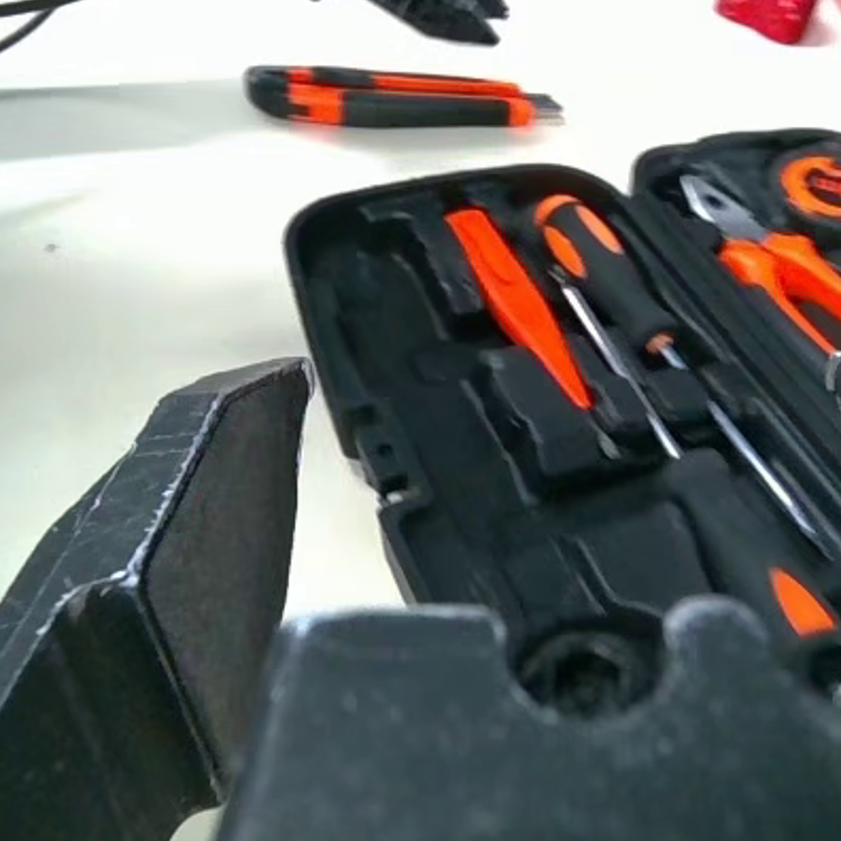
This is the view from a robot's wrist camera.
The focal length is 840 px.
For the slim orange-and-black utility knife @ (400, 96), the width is 1.0 inches.
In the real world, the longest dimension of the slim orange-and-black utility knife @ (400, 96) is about 6.2 inches.
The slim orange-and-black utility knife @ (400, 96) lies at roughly 15.7 inches from the camera.
